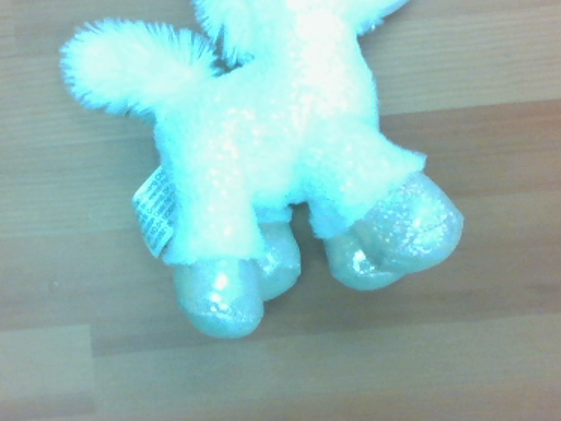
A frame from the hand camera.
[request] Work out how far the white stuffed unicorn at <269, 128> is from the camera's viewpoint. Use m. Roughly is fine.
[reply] 0.37 m
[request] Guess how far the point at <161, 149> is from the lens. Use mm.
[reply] 384 mm
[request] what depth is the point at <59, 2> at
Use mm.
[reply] 429 mm
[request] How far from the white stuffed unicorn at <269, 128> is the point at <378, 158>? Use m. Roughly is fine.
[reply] 0.05 m
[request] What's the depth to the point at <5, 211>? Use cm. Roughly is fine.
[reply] 43 cm
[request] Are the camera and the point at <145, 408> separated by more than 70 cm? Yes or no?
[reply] No
